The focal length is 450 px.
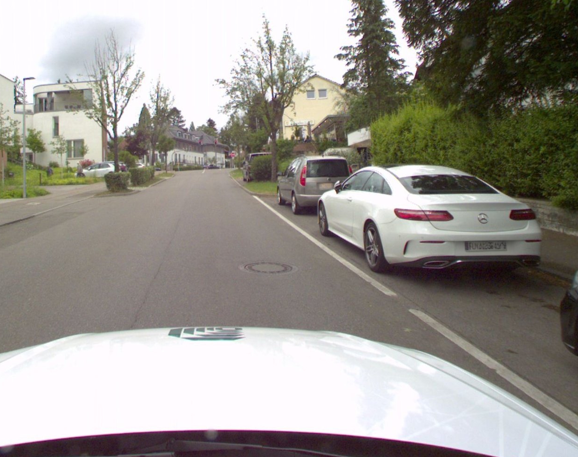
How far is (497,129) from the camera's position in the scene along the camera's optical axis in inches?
388

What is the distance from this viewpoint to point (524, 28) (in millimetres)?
8901

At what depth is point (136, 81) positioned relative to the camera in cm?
2144

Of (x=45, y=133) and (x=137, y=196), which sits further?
(x=45, y=133)

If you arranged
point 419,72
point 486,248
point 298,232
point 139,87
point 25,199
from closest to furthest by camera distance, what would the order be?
1. point 486,248
2. point 298,232
3. point 419,72
4. point 25,199
5. point 139,87

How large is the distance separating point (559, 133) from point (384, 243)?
14.4 ft

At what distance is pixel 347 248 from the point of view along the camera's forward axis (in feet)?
26.5

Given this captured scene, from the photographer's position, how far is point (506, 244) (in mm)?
5782

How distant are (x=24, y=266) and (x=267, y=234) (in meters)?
4.65

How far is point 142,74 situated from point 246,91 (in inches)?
226

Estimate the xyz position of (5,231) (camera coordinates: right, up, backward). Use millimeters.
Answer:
(-7127, -166, -10367)

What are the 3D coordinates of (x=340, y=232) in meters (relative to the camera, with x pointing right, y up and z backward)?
(0.79, -0.04, -8.20)

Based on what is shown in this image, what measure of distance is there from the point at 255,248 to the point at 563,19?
6255 mm

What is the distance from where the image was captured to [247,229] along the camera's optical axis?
32.9 feet

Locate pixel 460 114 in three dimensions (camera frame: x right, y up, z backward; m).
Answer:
(3.99, 2.75, -11.63)

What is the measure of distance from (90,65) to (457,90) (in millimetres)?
17261

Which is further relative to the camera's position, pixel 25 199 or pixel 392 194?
pixel 25 199

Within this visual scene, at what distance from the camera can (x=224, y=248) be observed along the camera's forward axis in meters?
7.80

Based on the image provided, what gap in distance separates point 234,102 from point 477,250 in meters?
20.0

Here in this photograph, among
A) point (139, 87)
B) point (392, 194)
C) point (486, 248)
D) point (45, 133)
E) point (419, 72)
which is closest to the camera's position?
point (486, 248)

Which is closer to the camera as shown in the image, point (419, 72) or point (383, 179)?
point (383, 179)

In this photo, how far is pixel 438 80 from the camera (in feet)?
40.0

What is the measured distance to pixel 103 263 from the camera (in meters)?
6.67
